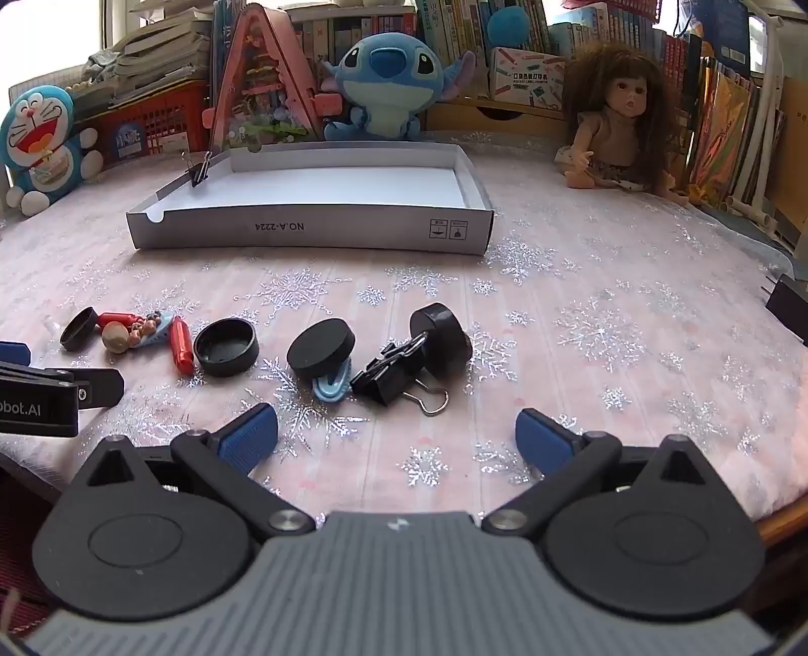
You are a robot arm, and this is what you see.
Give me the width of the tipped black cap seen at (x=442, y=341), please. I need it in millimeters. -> 19 mm.
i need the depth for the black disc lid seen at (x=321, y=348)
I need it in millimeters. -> 165 mm.
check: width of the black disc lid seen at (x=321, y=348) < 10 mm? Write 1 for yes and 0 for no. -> 0
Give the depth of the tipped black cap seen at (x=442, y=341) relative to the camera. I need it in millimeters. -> 163 mm.
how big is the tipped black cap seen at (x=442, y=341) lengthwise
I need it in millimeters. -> 34 mm.
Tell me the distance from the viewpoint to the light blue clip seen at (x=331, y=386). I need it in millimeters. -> 161 mm.
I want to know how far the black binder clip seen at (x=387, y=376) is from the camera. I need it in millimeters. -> 160 mm.
